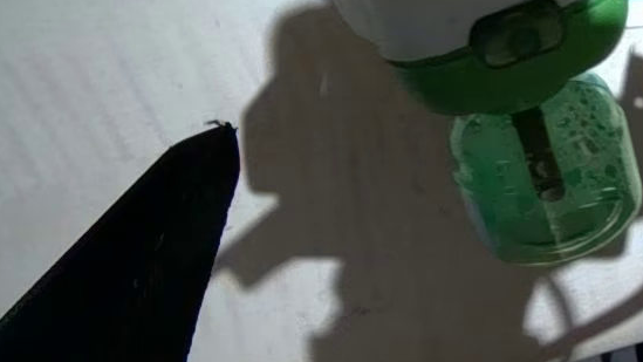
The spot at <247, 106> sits 11.2 in from the camera.
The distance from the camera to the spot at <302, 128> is 11.2 in.
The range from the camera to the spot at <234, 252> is 11.6 in.
